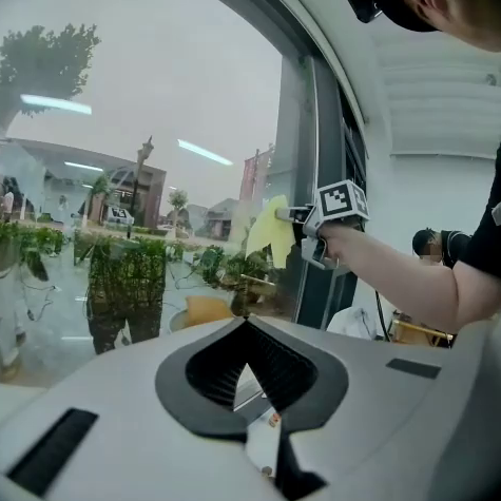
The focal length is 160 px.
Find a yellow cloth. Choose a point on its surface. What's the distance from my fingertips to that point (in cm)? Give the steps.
Where the fingertips would meet: pixel (252, 313), depth ≈ 11.0 cm
Yellow cloth: pixel (268, 230), depth ≈ 39.6 cm
Ahead = object depth - fingertip depth = 39.6 - 11.0 = 28.6 cm
Right of the fingertips ≈ 5.9 cm
Down from the fingertips ≈ -8.0 cm
Straight-line distance = √(ahead² + right² + down²) = √(28.6² + 5.9² + (-8.0)²) = 30.3 cm
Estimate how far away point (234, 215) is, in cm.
57.5
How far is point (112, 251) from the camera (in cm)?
34.1
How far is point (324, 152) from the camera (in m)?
0.654
